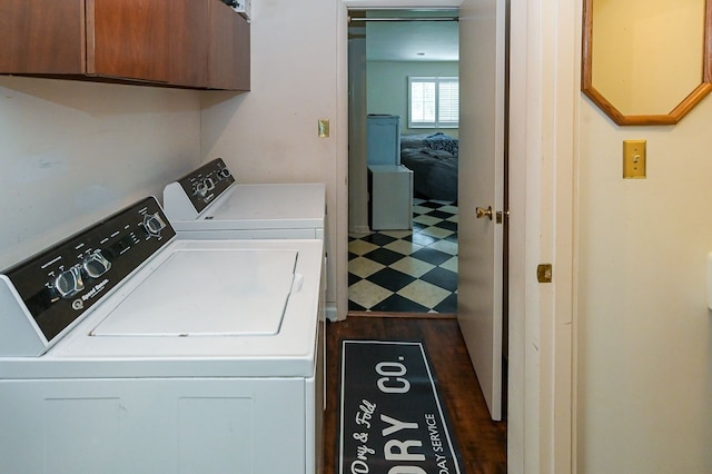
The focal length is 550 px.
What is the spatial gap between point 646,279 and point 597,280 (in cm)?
12

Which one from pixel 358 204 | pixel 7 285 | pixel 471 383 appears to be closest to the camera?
pixel 7 285

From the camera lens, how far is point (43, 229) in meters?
1.37

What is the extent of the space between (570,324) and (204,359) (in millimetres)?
893

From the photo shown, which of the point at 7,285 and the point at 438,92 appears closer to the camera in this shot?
the point at 7,285

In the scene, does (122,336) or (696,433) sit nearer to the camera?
(122,336)

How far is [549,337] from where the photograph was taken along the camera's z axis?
1379 millimetres

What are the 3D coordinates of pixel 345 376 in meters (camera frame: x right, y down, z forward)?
(-0.05, 0.65, 2.56)

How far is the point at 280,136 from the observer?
3.06 m

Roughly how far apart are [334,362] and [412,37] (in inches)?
200

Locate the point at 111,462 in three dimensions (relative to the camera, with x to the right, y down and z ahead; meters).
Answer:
(-0.43, 0.40, 0.97)

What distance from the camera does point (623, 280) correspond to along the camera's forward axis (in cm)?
138

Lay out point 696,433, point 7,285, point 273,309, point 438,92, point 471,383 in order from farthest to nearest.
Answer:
point 438,92 > point 471,383 > point 696,433 > point 273,309 > point 7,285

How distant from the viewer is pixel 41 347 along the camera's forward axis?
0.99 m

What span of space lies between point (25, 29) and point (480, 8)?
5.68 ft

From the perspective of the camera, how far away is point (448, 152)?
26.4 feet

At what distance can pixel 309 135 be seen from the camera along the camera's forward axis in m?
3.06

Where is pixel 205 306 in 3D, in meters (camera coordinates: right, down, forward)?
(-0.34, 0.15, 1.22)

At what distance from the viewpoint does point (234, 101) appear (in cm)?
302

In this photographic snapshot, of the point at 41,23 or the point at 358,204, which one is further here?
the point at 358,204

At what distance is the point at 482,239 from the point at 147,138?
1.39 metres

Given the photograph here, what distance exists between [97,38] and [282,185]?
1815 mm

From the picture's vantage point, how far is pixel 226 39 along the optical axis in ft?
7.66
